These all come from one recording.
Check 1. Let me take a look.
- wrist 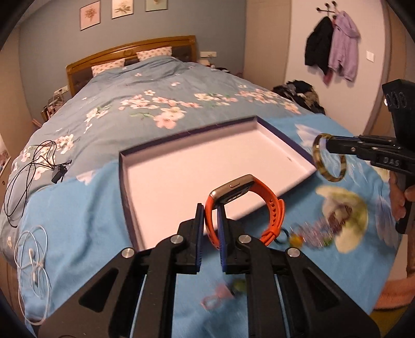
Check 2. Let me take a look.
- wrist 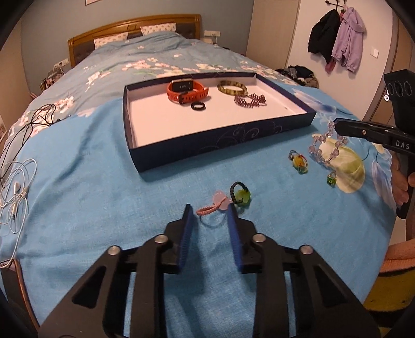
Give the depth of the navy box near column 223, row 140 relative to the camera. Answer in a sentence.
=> Its depth is about 177 mm.
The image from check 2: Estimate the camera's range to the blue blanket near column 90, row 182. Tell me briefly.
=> Depth: 137 mm.
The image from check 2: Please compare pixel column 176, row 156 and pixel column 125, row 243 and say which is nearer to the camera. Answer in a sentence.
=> The nearer one is pixel column 125, row 243.
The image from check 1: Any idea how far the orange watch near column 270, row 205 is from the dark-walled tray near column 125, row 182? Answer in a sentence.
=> I'd say 197 mm.
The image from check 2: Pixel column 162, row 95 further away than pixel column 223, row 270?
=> yes
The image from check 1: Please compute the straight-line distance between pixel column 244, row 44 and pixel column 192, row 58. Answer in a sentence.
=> They're about 968 mm apart.
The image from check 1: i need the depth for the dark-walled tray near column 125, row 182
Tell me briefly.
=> Approximately 213 mm.
